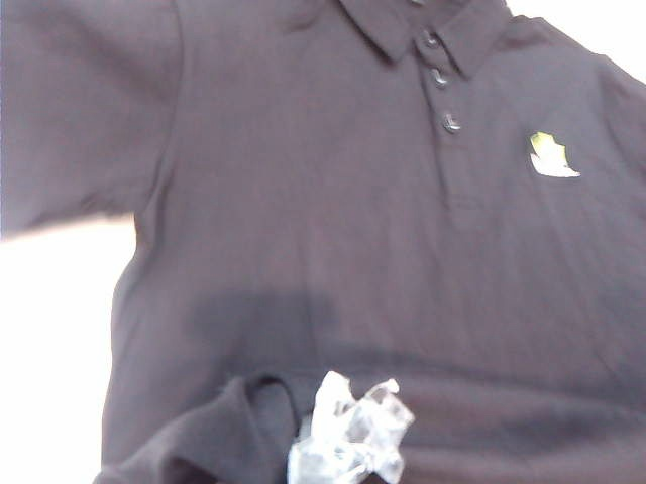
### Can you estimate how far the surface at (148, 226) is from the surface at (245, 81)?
13.5 cm.

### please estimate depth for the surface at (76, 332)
25.0 cm.

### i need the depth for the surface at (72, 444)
23.2 cm.

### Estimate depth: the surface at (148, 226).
28.3 cm.

